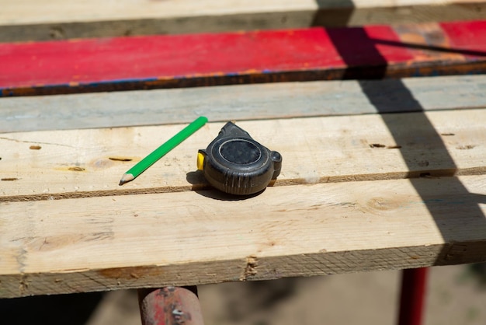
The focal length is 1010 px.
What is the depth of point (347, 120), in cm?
102.6
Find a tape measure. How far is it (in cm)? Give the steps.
Location: (238, 162)
Edges: (198, 152), (279, 173)
Size in pixels = √((279 - 198)² + (173 - 152)²) = 84 px
Real size ≈ 7.5 cm
Depth = focal length · real size / size in pixels = 1010 · 7.5 / 84 = 90.2 cm
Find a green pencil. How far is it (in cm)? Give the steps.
Location: (162, 150)
Edges: (119, 184), (206, 117)
Size in pixels = √((206 - 119)² + (184 - 117)²) = 110 px
Real size ≈ 10.4 cm
Depth = focal length · real size / size in pixels = 1010 · 10.4 / 110 = 95.5 cm
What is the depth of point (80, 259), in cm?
84.0
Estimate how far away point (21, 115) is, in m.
1.021
